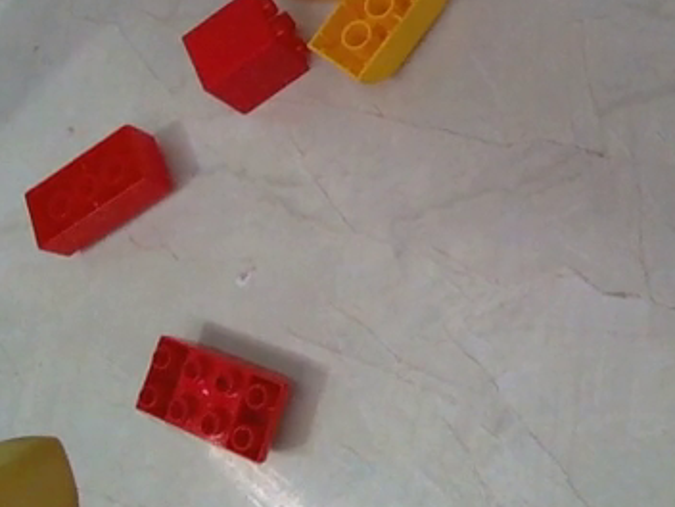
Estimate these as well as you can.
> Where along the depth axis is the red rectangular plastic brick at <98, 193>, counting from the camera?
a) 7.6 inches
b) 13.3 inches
b
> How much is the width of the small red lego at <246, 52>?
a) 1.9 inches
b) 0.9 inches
a
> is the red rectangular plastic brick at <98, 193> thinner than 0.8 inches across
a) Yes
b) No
b
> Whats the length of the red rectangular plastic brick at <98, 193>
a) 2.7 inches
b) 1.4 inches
a
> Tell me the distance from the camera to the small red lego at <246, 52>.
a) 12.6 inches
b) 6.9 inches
a
